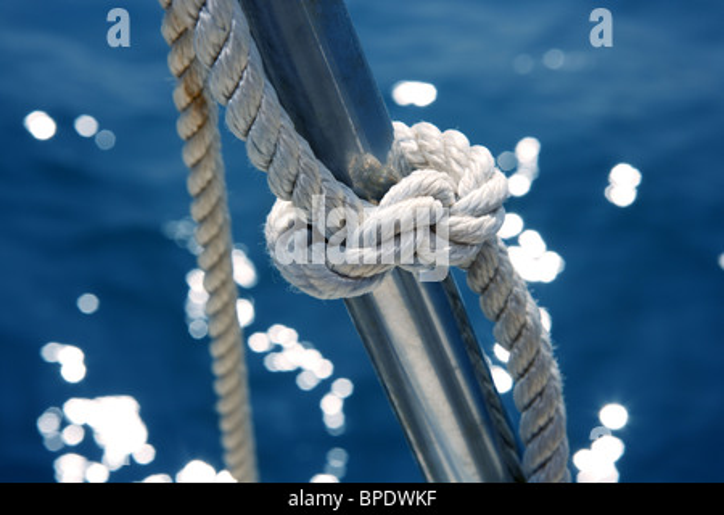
the rope knot estimated length:
70 mm
camera depth of the rope knot:
356 mm
